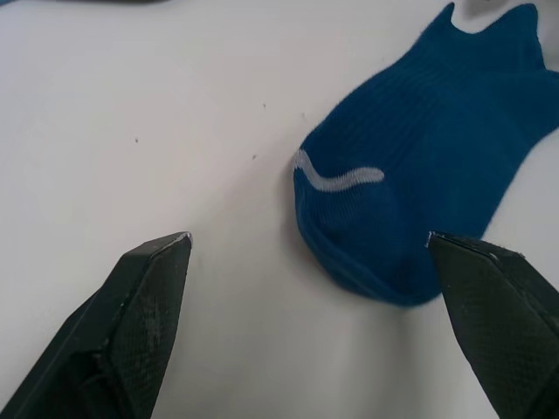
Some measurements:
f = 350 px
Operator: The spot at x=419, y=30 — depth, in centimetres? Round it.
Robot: 20 centimetres
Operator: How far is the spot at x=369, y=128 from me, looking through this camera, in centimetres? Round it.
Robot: 13 centimetres
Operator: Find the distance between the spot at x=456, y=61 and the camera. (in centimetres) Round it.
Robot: 17 centimetres
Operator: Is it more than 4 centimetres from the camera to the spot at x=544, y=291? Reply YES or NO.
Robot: YES
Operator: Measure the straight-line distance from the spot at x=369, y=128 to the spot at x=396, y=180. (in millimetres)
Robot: 23 millimetres
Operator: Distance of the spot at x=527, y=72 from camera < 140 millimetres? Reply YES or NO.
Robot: NO
